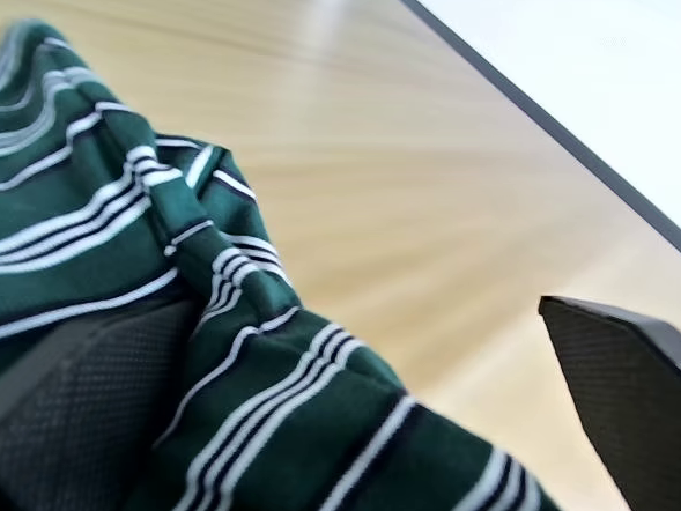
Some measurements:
Query: I want to know how far the spot at <659, 326> is from the camera.
[A] 30mm [B] 14mm [C] 64mm [D] 7mm
Result: [C] 64mm
Query: Find which of the spot at <61, 108> and the spot at <17, 297> lies farther from the camera.
[A] the spot at <61, 108> [B] the spot at <17, 297>
Result: [A] the spot at <61, 108>
Query: Which would the camera see as farther away: the spot at <32, 280> or the spot at <637, 334>?
[A] the spot at <637, 334> [B] the spot at <32, 280>
Result: [B] the spot at <32, 280>
Query: How far from the spot at <61, 108> is the spot at <637, 334>?
[A] 204mm [B] 123mm
Result: [A] 204mm
Query: How far does the spot at <211, 319> lie from the point of view of this shot?
[A] 128mm [B] 85mm
Result: [B] 85mm
Query: From where this photo was taken, how far away is the spot at <167, 287>?
[A] 51mm [B] 110mm
Result: [B] 110mm
